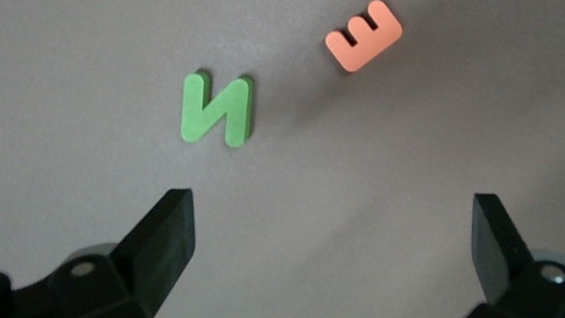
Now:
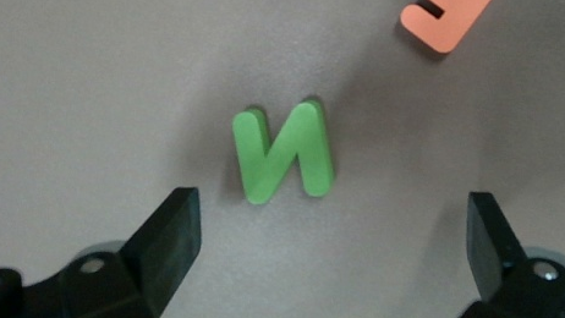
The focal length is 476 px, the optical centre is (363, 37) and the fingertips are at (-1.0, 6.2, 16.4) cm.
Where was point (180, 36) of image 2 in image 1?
[161, 3]
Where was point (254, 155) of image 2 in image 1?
[195, 106]
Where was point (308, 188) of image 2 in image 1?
[228, 139]
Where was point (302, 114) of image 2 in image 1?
[237, 86]
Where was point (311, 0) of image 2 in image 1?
[266, 6]
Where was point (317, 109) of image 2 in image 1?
[249, 86]
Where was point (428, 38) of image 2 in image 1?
[341, 58]
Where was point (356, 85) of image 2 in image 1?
[282, 76]
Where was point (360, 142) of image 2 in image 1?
[274, 117]
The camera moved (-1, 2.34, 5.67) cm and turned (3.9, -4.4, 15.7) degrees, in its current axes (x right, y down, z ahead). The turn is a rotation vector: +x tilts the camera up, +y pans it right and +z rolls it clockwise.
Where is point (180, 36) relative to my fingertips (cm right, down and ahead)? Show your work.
In image 1: (161, 3)
Lens distortion: small
With the camera's turn undone = (161, 3) rotated by (-3.9, 4.4, -15.7) degrees = (205, 85)
Shift in y = 85 - 36 = 49 px
Pixels from centre = 85 - 37 = 48 px
Depth = (focal length * move down - pixels from centre * move ahead) / shift = (476 * 2.34 - 48 * 5.67) / 49 = (1113.84 - 272.16) / 49 = 841.68 / 49 = 17.2 cm
Right of the camera = (x - centre x) * depth / focal length = (180 - 363) * 17.2 / 476 = -6.6 cm
Down from the camera = (y - centre y) * depth / focal length = (36 - 37) * 17.2 / 476 = 0.0 cm
From the fingertips = (right, down, depth) - fingertips = (-6.6, 0.0, 17.2) - (-1.0, 6.2, 16.4) = (-5.6, -6.2, 0.8) cm
Between the fingers? no
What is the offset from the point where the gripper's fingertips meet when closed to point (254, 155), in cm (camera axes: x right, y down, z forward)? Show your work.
In image 1: (195, 106)
Lens distortion: small
With the camera's turn undone = (195, 106) rotated by (-3.9, 4.4, -15.7) degrees = (261, 175)
Shift in y = 175 - 155 = 20 px
Pixels from centre = 175 - 37 = 138 px
Depth = (focal length * move down - pixels from centre * move ahead) / shift = (476 * 2.34 - 138 * 5.67) / 20 = (1113.84 - 782.46) / 20 = 331.38 / 20 = 16.6 cm
Right of the camera = (x - centre x) * depth / focal length = (254 - 363) * 16.6 / 476 = -3.8 cm
Down from the camera = (y - centre y) * depth / focal length = (155 - 37) * 16.6 / 476 = 4.1 cm
From the fingertips = (right, down, depth) - fingertips = (-3.8, 4.1, 16.6) - (-1.0, 6.2, 16.4) = (-2.8, -2.1, 0.2) cm
Between the fingers? no
